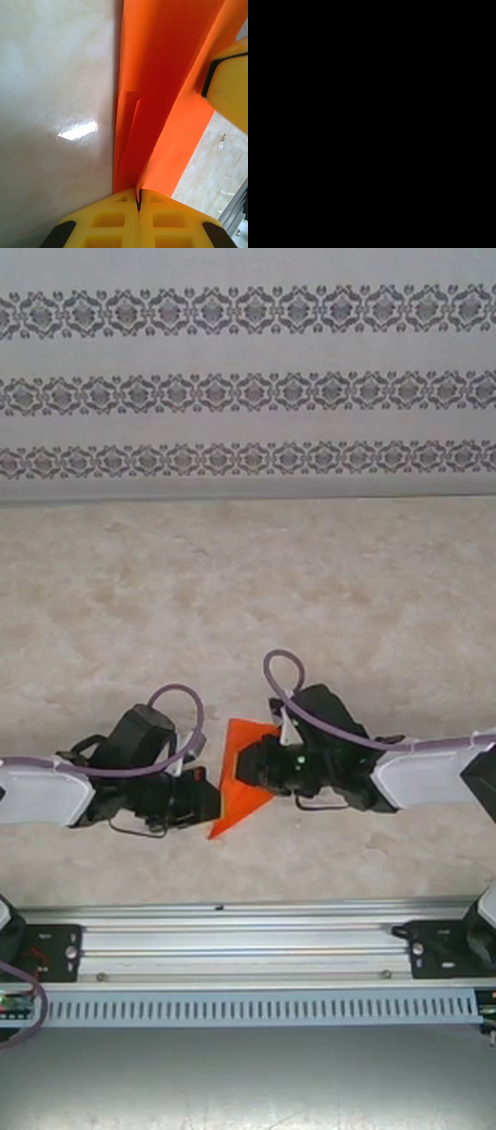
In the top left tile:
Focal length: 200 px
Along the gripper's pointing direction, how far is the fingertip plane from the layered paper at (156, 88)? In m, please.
0.005 metres.
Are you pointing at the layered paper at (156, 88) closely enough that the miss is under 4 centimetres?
No.
